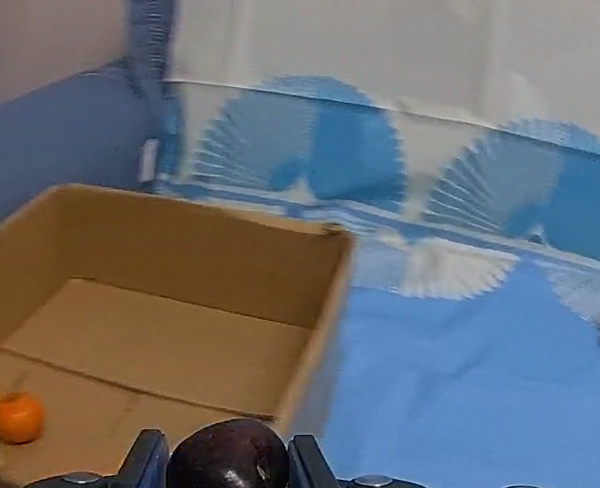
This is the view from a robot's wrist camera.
<question>Q: distance between the dark plum near [227, 473] and the point at [278, 476]? No need to be exact.</question>
<answer>0.01 meters.</answer>
